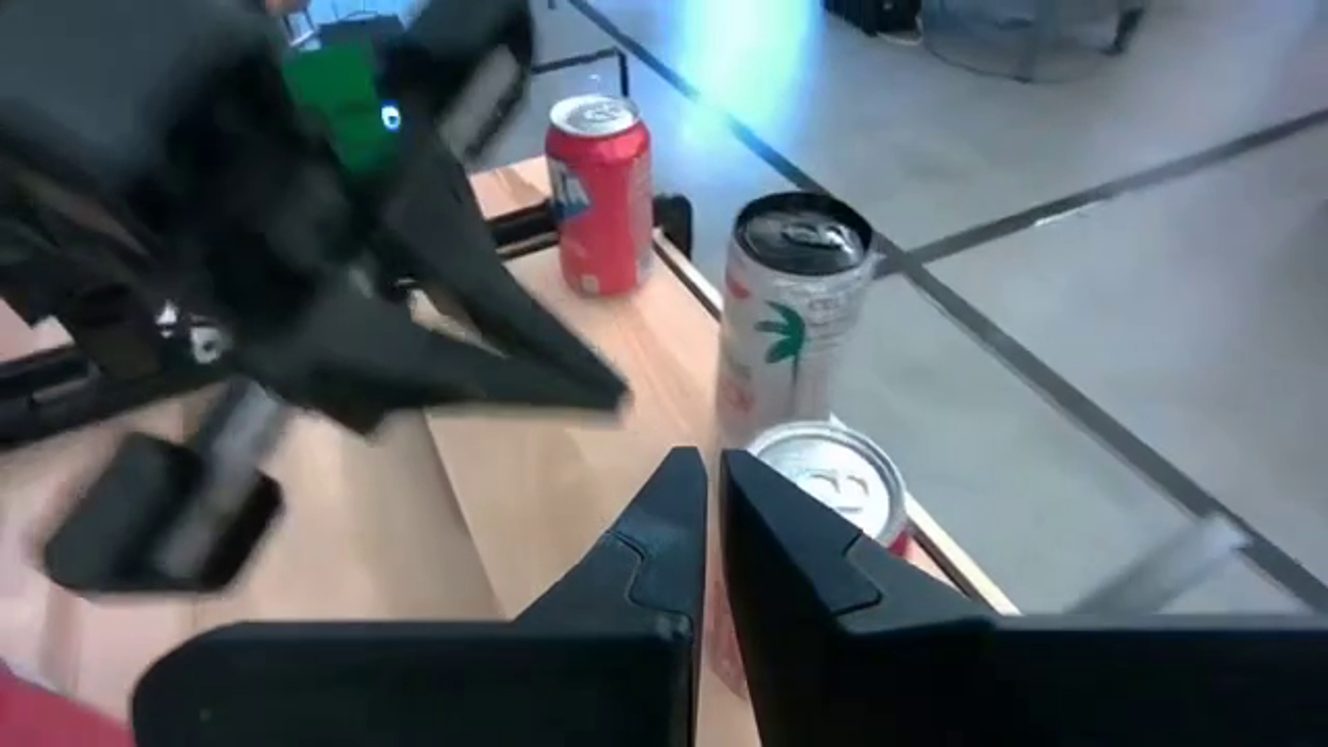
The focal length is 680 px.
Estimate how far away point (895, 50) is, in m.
2.922
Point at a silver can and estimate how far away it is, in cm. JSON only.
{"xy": [799, 247], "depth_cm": 25.5}
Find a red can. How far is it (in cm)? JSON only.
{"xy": [596, 144], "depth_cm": 39.0}
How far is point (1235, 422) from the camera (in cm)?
146.9
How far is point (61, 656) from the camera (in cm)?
34.7
